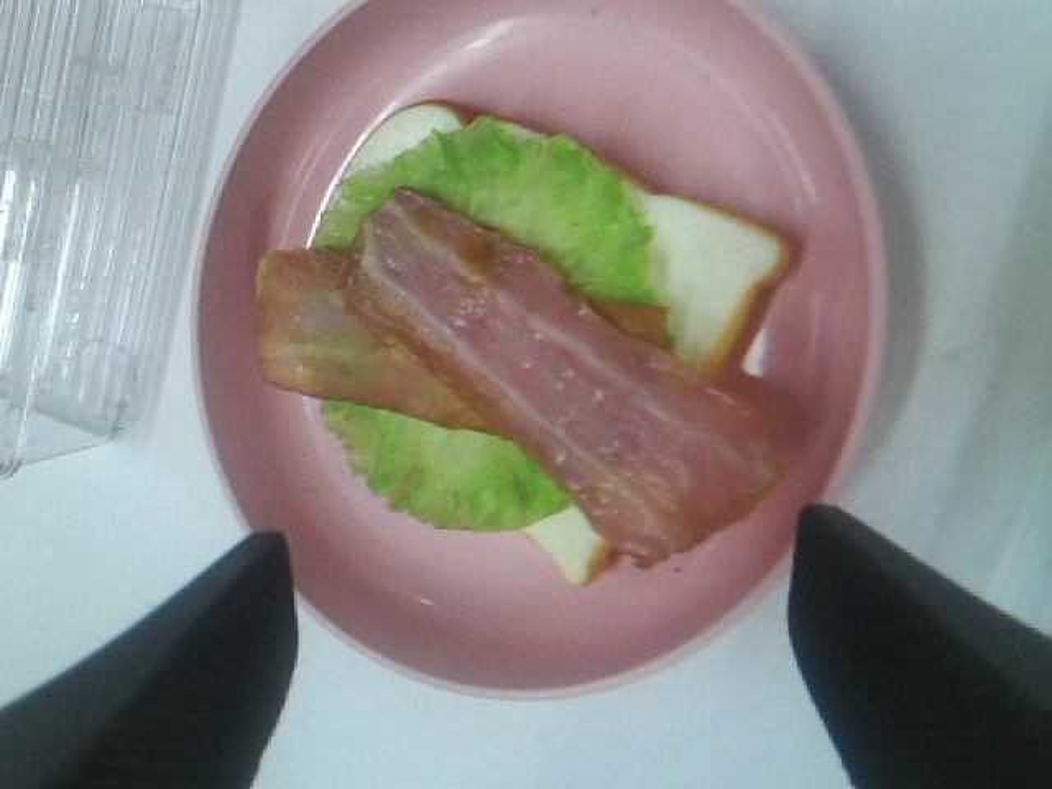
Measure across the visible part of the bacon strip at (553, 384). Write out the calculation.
Actual size ≈ 13.1 cm
Edge pixels: (355, 245), (738, 515)
Apparent size = √((738 − 355)² + (515 − 245)²) = 469 px
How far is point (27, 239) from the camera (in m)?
0.334
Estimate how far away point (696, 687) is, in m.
0.244
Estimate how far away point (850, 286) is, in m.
0.206
